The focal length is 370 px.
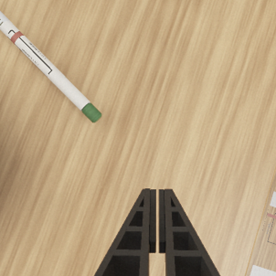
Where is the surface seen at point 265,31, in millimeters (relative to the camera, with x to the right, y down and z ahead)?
(97, -81, 282)

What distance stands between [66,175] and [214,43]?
14.3 centimetres

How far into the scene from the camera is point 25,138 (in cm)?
25.2

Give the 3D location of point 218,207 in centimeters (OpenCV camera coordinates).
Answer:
(5.7, 4.9, 26.2)

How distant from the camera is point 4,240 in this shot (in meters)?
0.243

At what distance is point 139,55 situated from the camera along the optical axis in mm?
268

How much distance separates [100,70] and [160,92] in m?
0.045

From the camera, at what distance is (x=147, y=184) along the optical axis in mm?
258

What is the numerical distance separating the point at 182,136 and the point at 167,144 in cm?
1.2

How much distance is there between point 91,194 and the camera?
0.253m

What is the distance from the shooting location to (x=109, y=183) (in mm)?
255

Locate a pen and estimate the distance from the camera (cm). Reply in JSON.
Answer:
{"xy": [36, 57], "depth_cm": 25.0}

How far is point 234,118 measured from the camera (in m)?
0.271

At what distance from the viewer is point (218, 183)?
0.867 ft
